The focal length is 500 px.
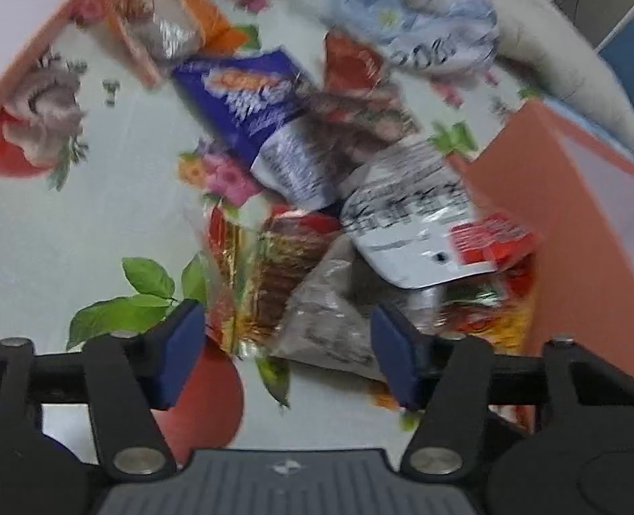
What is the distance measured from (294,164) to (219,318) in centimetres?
11.9

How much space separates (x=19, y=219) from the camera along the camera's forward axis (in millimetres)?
218

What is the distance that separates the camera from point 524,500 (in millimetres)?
54

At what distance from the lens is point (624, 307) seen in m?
0.27

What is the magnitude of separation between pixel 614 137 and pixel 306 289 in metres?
0.89

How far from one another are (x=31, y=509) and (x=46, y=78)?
0.30 metres

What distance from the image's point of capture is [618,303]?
0.27m

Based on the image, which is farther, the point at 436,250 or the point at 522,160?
the point at 522,160

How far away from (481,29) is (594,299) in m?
0.40

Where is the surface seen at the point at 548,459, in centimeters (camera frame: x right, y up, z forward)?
(3.2, -2.9, 6.1)

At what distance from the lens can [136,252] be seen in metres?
0.25

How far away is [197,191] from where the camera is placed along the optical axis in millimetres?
291

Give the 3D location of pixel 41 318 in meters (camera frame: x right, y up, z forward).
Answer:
(-0.121, -0.030, 0.199)

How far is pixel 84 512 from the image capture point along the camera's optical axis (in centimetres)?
5.0

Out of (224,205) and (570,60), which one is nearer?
(224,205)

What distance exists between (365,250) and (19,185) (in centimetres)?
19.5

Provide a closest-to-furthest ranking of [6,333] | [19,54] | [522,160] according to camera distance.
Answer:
[6,333]
[19,54]
[522,160]

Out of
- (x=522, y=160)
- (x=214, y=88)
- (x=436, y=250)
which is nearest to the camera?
(x=436, y=250)

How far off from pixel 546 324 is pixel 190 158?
26.1cm

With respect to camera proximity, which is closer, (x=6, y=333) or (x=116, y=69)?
(x=6, y=333)

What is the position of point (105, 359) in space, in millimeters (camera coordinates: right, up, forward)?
(-40, -20, 90)

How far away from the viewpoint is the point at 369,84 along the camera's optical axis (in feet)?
1.36

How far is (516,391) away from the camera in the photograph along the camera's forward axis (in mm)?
97
